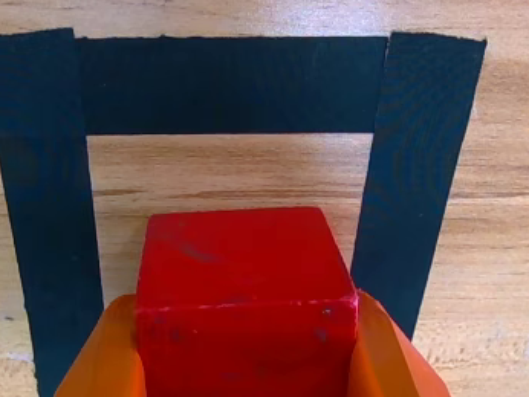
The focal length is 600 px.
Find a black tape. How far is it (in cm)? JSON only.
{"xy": [433, 69], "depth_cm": 12.3}
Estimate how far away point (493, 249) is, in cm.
14.7
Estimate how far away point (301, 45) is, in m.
0.120
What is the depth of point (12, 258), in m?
0.146
